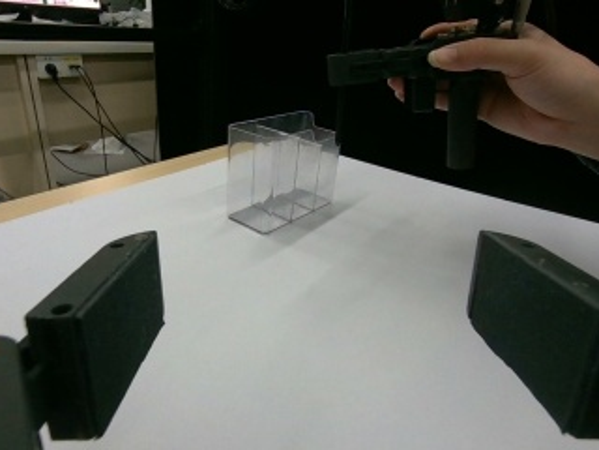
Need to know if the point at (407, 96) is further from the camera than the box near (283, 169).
No
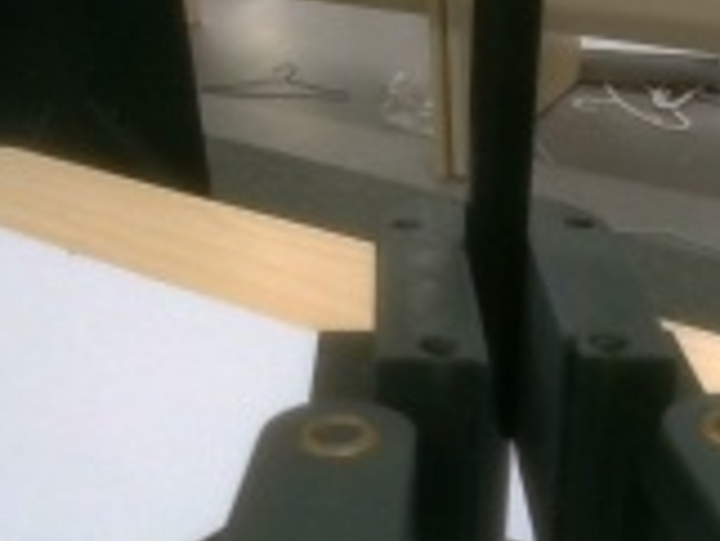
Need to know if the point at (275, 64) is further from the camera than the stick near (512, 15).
Yes
